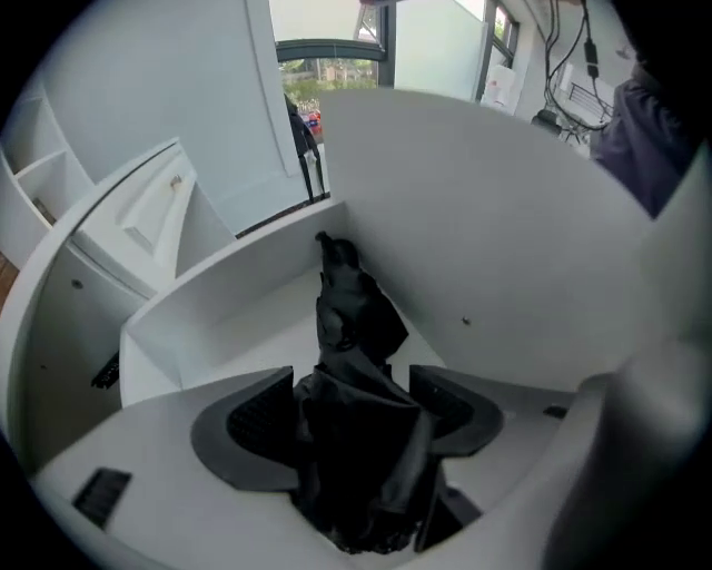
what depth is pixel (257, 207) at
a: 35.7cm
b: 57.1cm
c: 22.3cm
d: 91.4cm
d: 91.4cm
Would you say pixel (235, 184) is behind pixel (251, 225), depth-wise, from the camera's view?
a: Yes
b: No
b: No
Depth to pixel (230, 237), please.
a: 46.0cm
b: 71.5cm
b: 71.5cm
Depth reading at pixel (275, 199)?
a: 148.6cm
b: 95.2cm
b: 95.2cm
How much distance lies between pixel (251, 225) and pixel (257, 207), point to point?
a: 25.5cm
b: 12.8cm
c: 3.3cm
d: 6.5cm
b: 12.8cm
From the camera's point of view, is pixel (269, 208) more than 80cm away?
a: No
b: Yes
b: Yes
